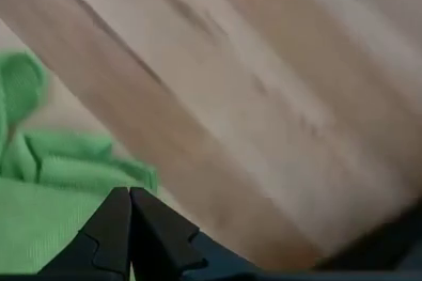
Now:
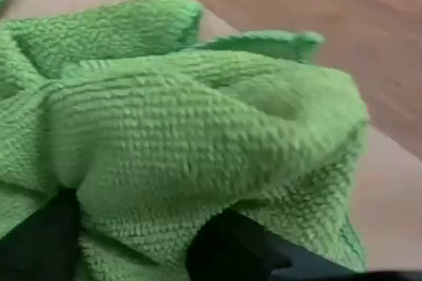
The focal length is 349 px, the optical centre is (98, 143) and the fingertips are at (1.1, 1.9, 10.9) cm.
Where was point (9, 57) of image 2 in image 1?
[23, 145]
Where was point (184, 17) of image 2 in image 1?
[101, 145]
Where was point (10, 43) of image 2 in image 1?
[23, 141]
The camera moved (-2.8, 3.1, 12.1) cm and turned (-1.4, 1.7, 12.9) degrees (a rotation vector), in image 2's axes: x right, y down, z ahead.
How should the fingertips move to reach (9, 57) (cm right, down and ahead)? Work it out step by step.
In image 1: (23, 145)
Lens distortion: small
Without the rotation = (23, 145) rotated by (1.4, -1.7, -12.9) degrees = (14, 154)
Shift in y = 154 - 57 = 97 px
Pixels from centre = 154 - 143 = 11 px
Depth = (focal length * move down - pixels from centre * move ahead) / shift = (349 * 3.1 - 11 * 12.1) / 97 = (1081.9 - 133.1) / 97 = 948.8 / 97 = 9.8 cm
Right of the camera = (x - centre x) * depth / focal length = (9 - 98) * 9.8 / 349 = -2.5 cm
Down from the camera = (y - centre y) * depth / focal length = (57 - 143) * 9.8 / 349 = -2.4 cm
From the fingertips = (right, down, depth) - fingertips = (-2.5, -2.4, 9.8) - (1.1, 1.9, 10.9) = (-3.6, -4.3, -1.1) cm
Would the fingertips close on that exact spot? no
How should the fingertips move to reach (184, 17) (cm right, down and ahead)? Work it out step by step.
In image 1: (101, 145)
Lens distortion: small
Without the rotation = (101, 145) rotated by (1.4, -1.7, -12.9) degrees = (90, 137)
Shift in y = 137 - 17 = 120 px
Pixels from centre = 137 - 143 = -6 px
Depth = (focal length * move down - pixels from centre * move ahead) / shift = (349 * 3.1 - (-6) * 12.1) / 120 = (1081.9 - (-72.6)) / 120 = 1154.5 / 120 = 9.6 cm
Right of the camera = (x - centre x) * depth / focal length = (184 - 98) * 9.6 / 349 = 2.4 cm
Down from the camera = (y - centre y) * depth / focal length = (17 - 143) * 9.6 / 349 = -3.5 cm
From the fingertips = (right, down, depth) - fingertips = (2.4, -3.5, 9.6) - (1.1, 1.9, 10.9) = (1.3, -5.4, -1.3) cm
Would the fingertips close on that exact spot? no
